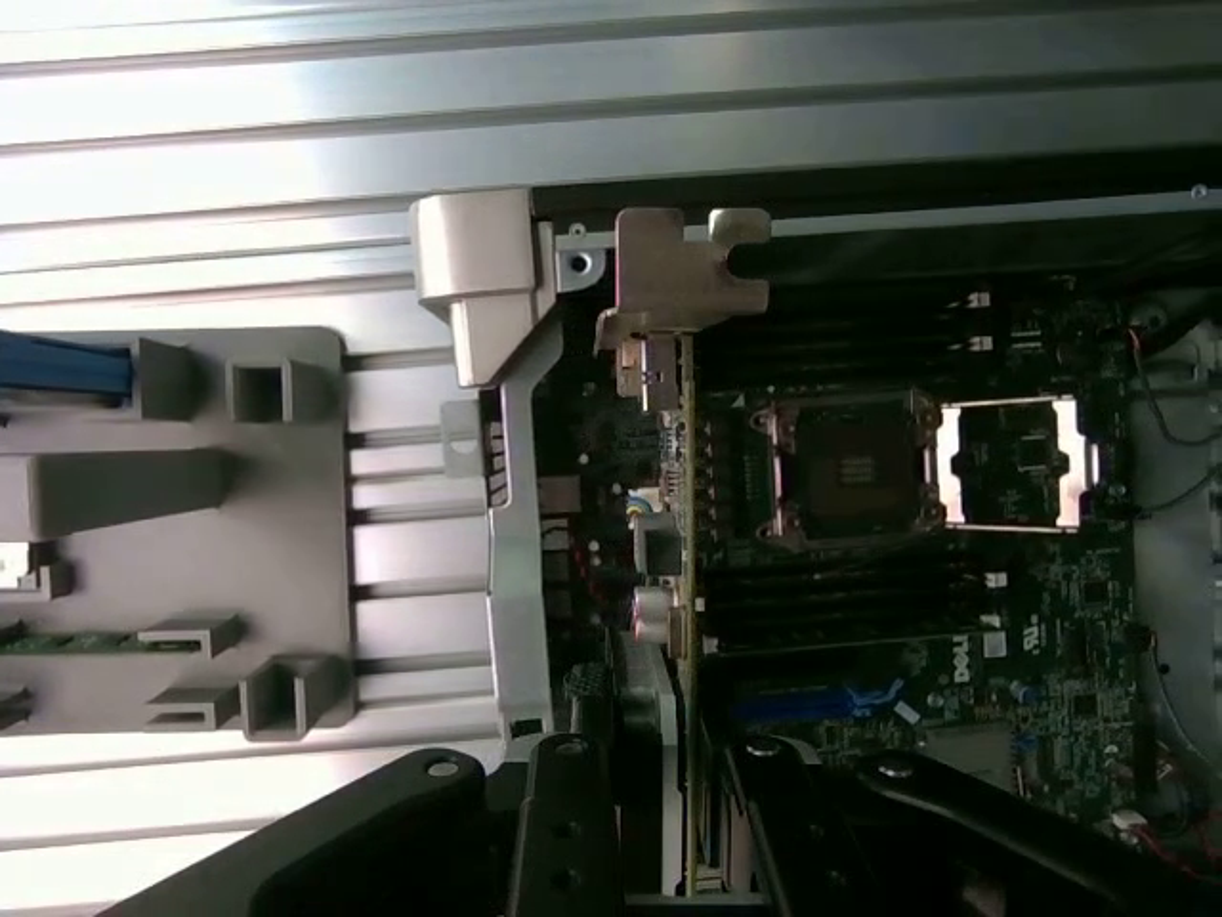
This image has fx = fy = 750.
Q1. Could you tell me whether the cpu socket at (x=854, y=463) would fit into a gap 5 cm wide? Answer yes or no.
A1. no

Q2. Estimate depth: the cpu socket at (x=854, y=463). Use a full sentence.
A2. The cpu socket at (x=854, y=463) appears at a camera distance of 37.3 cm.

